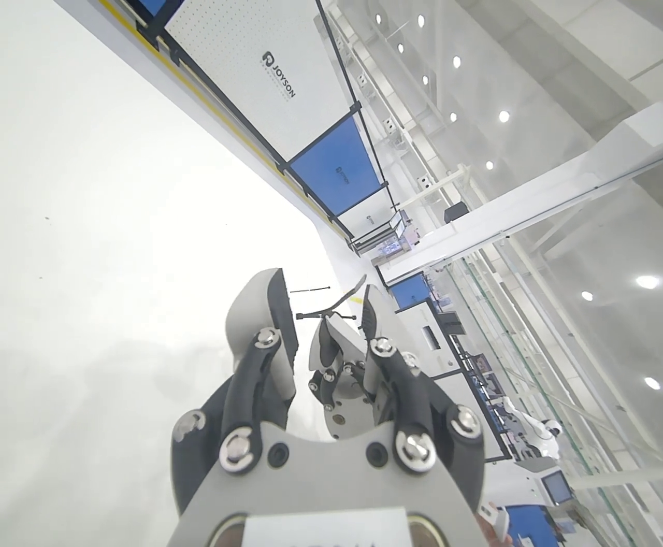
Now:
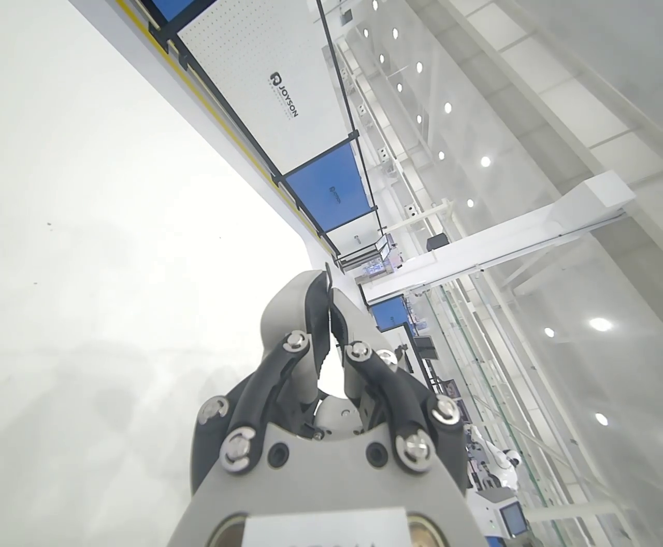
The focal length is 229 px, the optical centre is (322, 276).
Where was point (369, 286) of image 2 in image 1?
[386, 266]
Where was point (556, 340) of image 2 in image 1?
[595, 303]
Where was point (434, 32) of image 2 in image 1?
out of view
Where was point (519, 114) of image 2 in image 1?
[541, 55]
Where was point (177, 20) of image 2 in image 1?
[163, 13]
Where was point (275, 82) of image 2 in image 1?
[268, 62]
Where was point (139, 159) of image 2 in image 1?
[131, 153]
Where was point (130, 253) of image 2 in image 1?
[132, 250]
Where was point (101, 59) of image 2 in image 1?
[77, 49]
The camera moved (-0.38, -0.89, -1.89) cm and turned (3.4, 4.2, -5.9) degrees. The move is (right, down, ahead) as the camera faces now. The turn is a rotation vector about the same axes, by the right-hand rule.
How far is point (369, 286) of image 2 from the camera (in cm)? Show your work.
In image 1: (386, 266)
Lens distortion: small
With the camera's turn undone = (386, 266) rotated by (-3.4, -4.2, 5.9) degrees = (368, 285)
Shift in x = 368 - 369 = -1 px, too small to triangulate
Estimated depth ≈ 345.7 cm
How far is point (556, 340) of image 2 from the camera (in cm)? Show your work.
In image 1: (595, 303)
Lens distortion: small
With the camera's turn undone = (595, 303) rotated by (-3.4, -4.2, 5.9) degrees = (556, 340)
Shift in x = 556 - 556 = 0 px, too small to triangulate
Estimated depth ≈ 324.8 cm
